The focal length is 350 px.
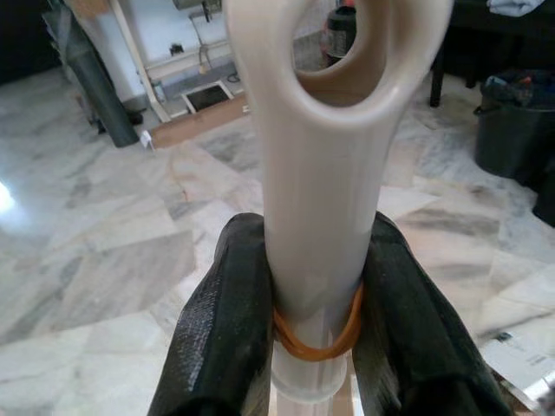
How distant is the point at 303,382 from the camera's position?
0.306 feet

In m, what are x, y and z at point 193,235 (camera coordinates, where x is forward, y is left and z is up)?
(1.184, 0.295, -0.095)

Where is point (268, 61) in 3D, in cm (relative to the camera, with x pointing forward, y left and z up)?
(7.5, 0.3, 3.1)

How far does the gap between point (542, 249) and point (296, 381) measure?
1112 millimetres

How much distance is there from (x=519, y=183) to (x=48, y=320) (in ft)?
4.96

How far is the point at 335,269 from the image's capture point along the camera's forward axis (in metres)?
0.07

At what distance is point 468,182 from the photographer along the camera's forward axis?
46.33 inches

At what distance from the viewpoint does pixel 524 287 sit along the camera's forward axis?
88.9 cm

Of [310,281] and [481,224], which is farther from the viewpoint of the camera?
[481,224]

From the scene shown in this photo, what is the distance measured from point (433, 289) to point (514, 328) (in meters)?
0.96

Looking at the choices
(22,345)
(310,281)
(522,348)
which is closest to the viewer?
(310,281)

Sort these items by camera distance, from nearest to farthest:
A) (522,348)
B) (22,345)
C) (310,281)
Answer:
1. (310,281)
2. (522,348)
3. (22,345)

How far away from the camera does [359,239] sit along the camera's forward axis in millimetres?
64

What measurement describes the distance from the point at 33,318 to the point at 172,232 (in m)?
0.47

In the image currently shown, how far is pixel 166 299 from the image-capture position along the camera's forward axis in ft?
3.33

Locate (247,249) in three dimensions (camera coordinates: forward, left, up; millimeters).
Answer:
(72, 7, -9)

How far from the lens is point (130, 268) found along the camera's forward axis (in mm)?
1123

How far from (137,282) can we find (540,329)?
1.07 m

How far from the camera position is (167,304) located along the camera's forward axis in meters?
1.00

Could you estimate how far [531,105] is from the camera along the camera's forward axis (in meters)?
1.03

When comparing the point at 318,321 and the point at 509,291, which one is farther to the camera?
the point at 509,291

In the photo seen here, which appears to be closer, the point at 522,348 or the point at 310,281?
the point at 310,281
